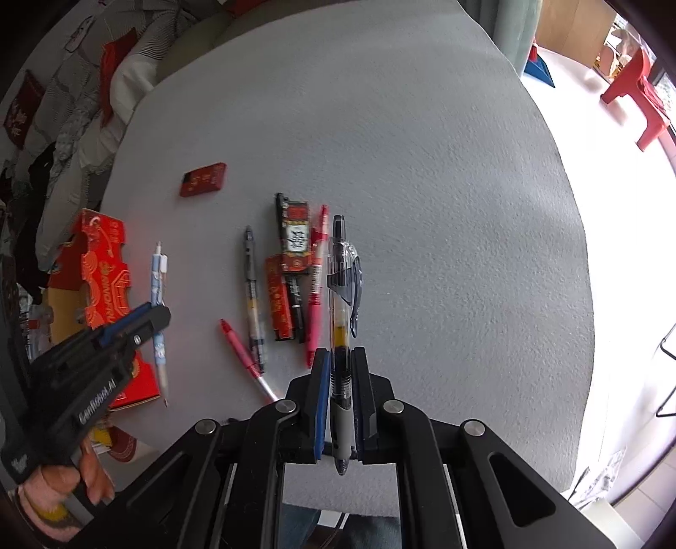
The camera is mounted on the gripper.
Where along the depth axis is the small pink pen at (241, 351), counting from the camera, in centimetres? 23.8 centimetres
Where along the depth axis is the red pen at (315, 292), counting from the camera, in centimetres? 22.6 centimetres
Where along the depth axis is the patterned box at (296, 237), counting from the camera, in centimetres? 22.5 centimetres
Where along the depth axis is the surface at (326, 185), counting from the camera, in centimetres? 23.9 centimetres
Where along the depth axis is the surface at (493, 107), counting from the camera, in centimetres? 20.4 centimetres
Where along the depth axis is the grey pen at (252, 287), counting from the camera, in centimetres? 24.4 centimetres
